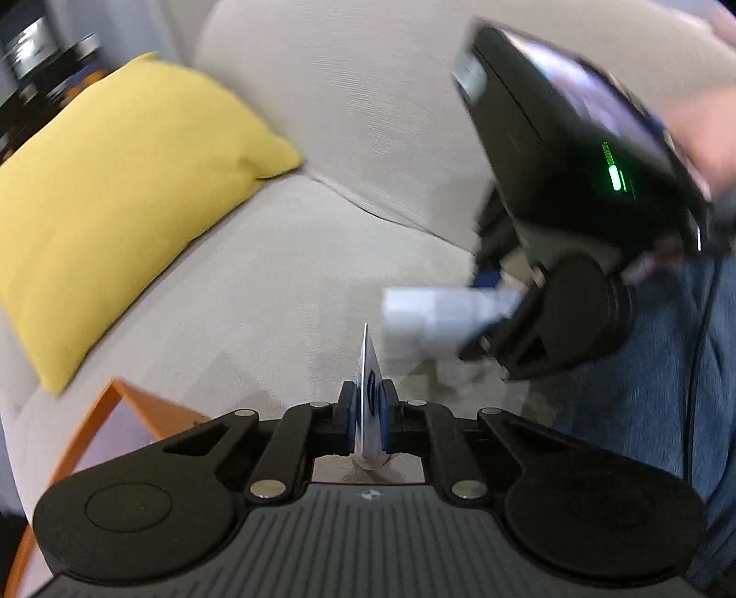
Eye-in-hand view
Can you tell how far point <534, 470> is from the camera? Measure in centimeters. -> 6.0 centimeters
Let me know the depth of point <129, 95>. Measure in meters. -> 0.244 meters
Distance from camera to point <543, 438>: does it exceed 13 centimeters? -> nope
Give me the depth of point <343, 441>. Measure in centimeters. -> 9.0 centimeters
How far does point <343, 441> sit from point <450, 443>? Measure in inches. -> 1.2 inches
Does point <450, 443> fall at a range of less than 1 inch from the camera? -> nope
